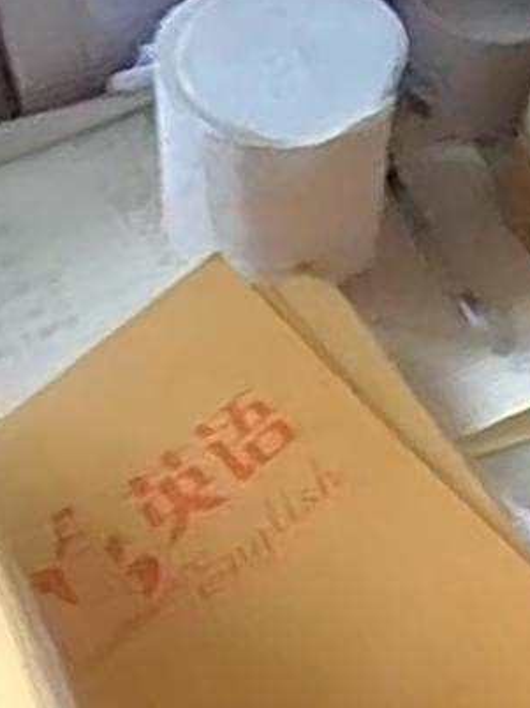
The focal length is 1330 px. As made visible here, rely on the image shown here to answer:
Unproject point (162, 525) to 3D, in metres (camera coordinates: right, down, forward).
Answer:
(-0.039, 0.065, 0.504)

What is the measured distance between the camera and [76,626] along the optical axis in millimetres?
485

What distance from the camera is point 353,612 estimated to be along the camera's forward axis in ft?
1.61

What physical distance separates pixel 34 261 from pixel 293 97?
0.15 meters

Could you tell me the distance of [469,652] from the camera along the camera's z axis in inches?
19.07

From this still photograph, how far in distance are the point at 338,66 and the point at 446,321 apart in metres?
0.13

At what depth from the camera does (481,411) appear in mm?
557

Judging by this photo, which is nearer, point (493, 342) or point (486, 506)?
point (486, 506)

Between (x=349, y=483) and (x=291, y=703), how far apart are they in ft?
0.29

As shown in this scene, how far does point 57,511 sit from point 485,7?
29.4cm

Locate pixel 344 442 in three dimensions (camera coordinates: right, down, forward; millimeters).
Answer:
(31, 35, 520)

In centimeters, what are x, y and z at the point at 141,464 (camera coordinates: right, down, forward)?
(-4.7, 4.2, 51.1)

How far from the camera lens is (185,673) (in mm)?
480

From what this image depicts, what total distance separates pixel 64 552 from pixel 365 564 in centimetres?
11.2

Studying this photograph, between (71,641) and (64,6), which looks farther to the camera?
(64,6)

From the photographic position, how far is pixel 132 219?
599 mm

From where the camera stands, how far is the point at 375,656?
48.4 centimetres

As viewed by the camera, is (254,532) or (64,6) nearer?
(254,532)

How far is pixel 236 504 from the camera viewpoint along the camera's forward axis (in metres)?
0.51

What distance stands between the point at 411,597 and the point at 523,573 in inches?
1.76

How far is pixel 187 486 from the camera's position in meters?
0.51
